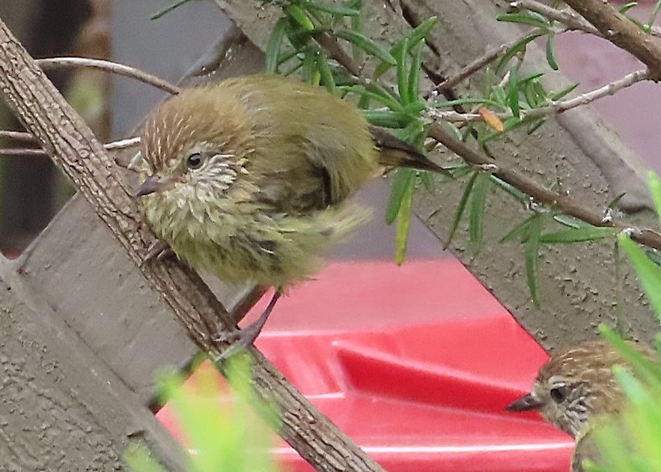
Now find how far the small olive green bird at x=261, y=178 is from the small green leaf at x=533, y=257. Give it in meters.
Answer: It comes to 0.079 meters.
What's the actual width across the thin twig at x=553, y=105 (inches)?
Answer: Somewhere near 0.1 inches.
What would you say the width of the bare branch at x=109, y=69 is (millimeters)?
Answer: Probably around 3 millimeters.
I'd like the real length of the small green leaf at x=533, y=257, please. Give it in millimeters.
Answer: It's 25 millimeters long.
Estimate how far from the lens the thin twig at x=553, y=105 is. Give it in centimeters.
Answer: About 34.9 centimeters from the camera.
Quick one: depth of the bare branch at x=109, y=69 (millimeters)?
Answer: 395 millimeters.
